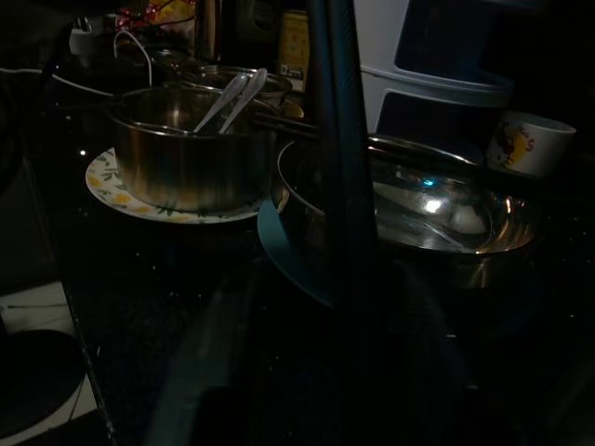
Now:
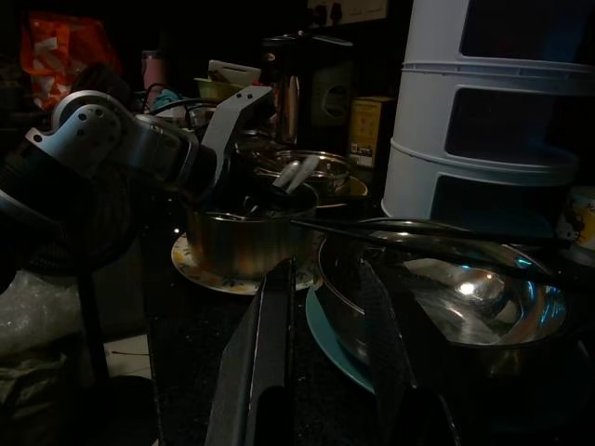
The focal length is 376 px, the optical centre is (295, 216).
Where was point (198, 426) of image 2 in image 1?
[146, 373]
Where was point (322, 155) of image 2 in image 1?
[253, 73]
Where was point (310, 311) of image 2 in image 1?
[264, 236]
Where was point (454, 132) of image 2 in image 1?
[404, 44]
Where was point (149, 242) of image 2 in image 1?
[48, 167]
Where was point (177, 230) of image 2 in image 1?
[84, 153]
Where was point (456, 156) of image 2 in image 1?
[405, 71]
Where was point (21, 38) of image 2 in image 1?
out of view
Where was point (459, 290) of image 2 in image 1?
[421, 206]
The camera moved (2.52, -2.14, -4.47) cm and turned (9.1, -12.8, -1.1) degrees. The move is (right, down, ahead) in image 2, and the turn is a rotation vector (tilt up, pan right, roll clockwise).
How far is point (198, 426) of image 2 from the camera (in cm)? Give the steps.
In image 1: (146, 373)
Lens distortion: small
Corrected for the turn = (146, 373) rotated by (-9.1, 12.8, 1.1) degrees = (225, 434)
Parallax in x = 225 - 198 = 27 px
Pixels from centre = 225 - 295 = -70 px
Depth = (focal length * move right - pixels from centre * move ahead) / parallax = (376 * 2.52 - (-70) * (-4.47)) / 27 = (947.52 - 312.9) / 27 = 634.62 / 27 = 23.5 cm
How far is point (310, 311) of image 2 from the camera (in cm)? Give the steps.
In image 1: (264, 236)
Lens distortion: small
Corrected for the turn = (264, 236) rotated by (-9.1, 12.8, 1.1) degrees = (348, 298)
Parallax in x = 348 - 310 = 38 px
Pixels from centre = 348 - 295 = 53 px
Depth = (focal length * move right - pixels from centre * move ahead) / parallax = (376 * 2.52 - 53 * (-4.47)) / 38 = (947.52 - (-236.91)) / 38 = 1184.43 / 38 = 31.2 cm
